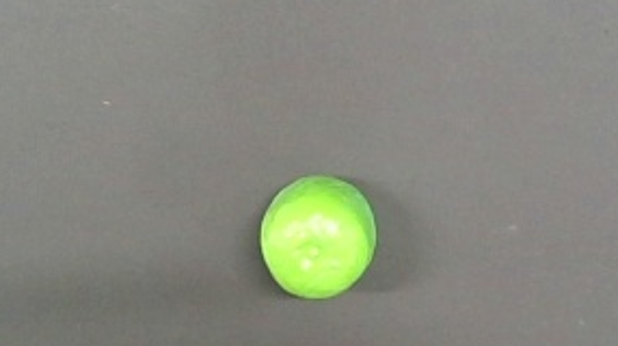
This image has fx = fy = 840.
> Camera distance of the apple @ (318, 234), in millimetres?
527
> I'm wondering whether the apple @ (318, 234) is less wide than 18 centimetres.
yes
